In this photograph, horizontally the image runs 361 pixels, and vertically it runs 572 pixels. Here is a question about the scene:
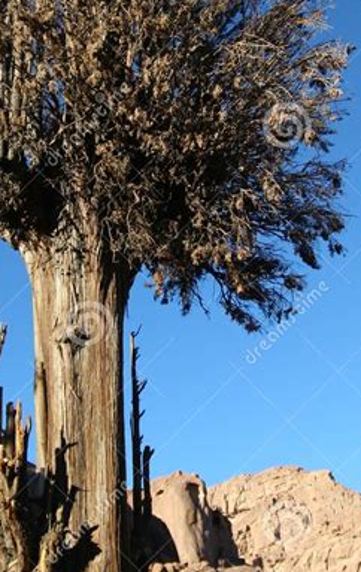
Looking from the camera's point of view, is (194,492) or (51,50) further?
(194,492)

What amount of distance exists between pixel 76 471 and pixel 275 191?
4.11 metres

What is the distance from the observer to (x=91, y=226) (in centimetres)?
1200

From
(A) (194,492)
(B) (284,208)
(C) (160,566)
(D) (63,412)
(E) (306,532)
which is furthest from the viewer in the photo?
(E) (306,532)

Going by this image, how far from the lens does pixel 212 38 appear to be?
41.7ft

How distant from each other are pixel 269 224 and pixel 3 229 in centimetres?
367

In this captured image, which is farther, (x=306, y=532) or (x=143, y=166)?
(x=306, y=532)

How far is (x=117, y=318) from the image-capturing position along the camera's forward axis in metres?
11.9

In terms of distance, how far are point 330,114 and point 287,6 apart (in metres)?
1.60

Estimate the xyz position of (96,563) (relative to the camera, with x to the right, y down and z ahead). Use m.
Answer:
(-0.88, 2.89, 10.92)

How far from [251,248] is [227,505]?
6767cm

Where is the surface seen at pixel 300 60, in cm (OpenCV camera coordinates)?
(156, -293, 1329)

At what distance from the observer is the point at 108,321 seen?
38.7 ft

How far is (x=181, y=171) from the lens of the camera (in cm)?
1231

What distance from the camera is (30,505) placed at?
11.1 metres

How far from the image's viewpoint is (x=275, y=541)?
7199 cm

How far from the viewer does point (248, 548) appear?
2826 inches

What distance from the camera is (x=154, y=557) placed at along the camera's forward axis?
3070 cm

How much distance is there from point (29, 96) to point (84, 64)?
0.76 metres

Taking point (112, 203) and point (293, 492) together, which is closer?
point (112, 203)

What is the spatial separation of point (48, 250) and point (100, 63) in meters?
2.26

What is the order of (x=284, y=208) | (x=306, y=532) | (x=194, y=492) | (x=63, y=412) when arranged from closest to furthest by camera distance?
(x=63, y=412) → (x=284, y=208) → (x=194, y=492) → (x=306, y=532)

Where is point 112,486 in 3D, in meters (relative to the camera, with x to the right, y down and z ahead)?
(-0.73, 2.14, 11.21)
